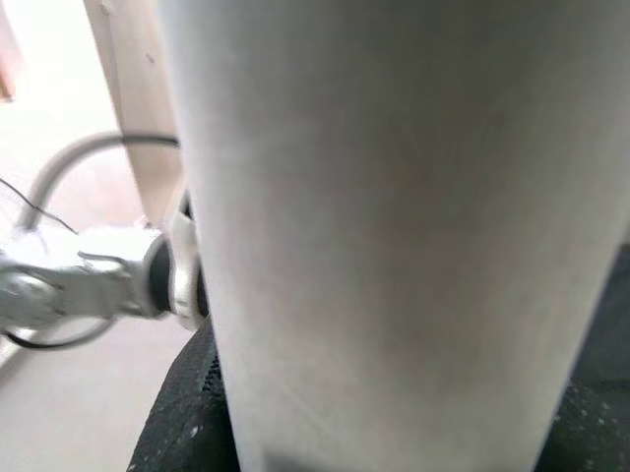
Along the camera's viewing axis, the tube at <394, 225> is 0.047 meters out.
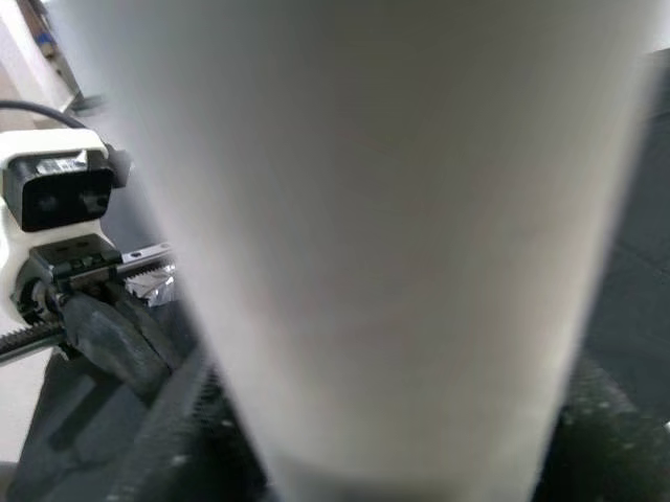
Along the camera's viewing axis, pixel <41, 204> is 0.186 meters out.
